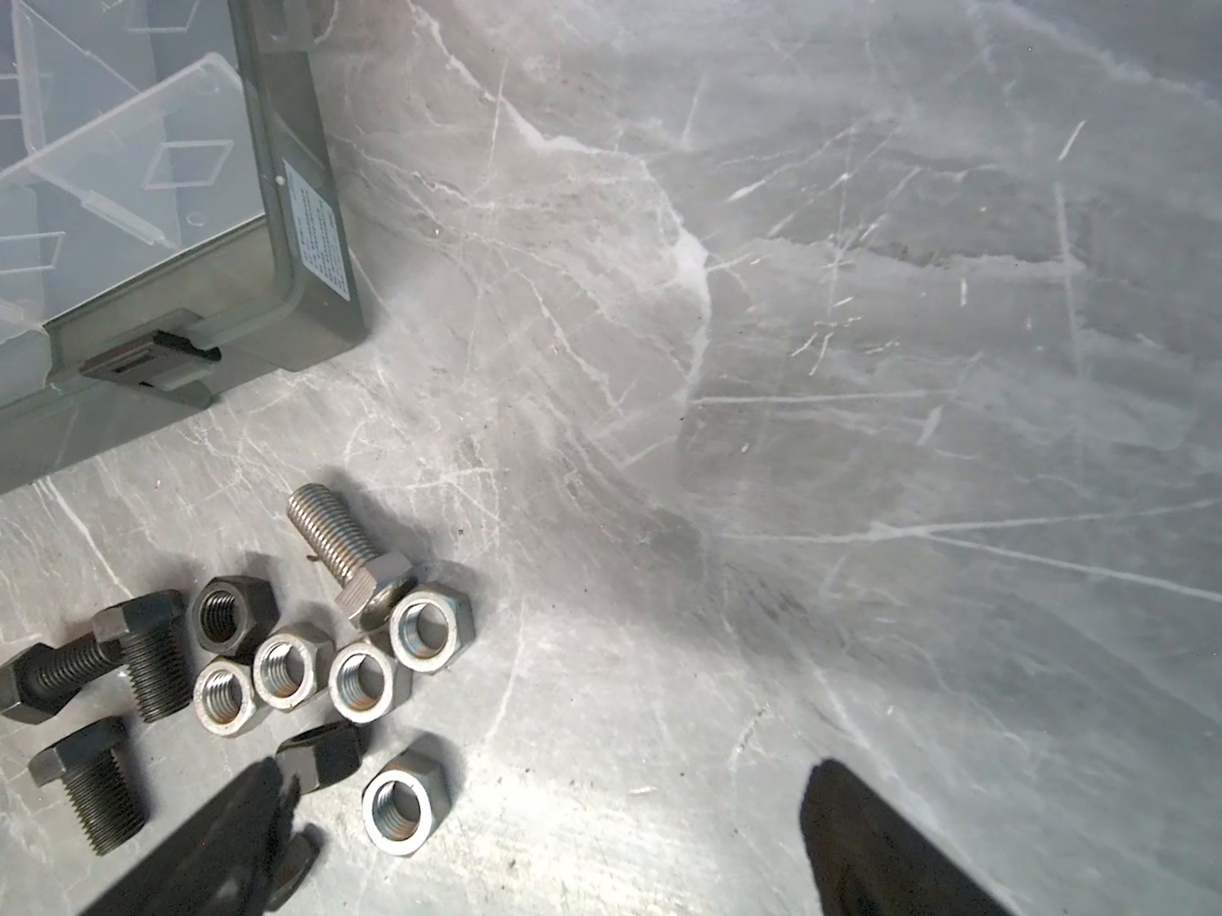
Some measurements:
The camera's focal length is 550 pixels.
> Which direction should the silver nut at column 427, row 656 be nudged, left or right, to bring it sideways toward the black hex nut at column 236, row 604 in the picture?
Left
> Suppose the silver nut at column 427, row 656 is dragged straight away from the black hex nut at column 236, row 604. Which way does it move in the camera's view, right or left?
Right
